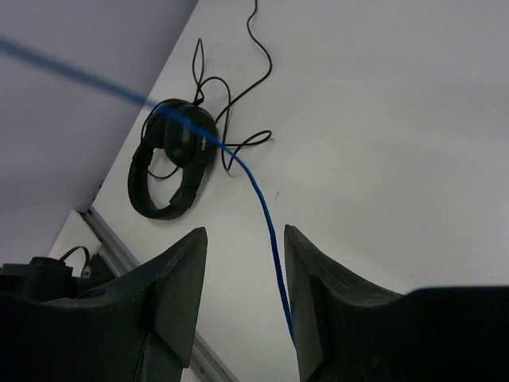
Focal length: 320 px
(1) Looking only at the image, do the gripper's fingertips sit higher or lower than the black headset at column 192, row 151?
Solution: lower
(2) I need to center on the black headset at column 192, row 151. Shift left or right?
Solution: left
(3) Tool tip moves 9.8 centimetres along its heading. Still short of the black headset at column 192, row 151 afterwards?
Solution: yes
